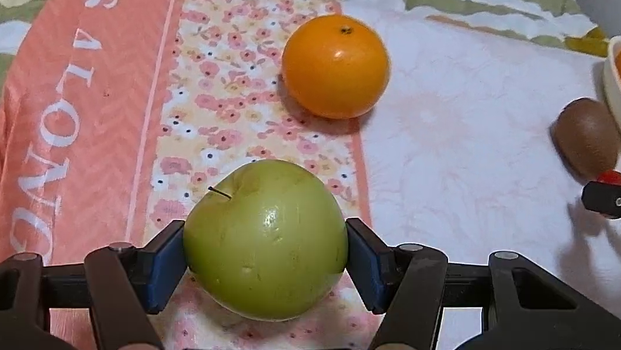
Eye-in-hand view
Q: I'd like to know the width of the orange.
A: about 5.7 cm
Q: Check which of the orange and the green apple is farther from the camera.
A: the orange
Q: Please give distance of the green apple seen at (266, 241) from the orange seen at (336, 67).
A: about 11.6 cm
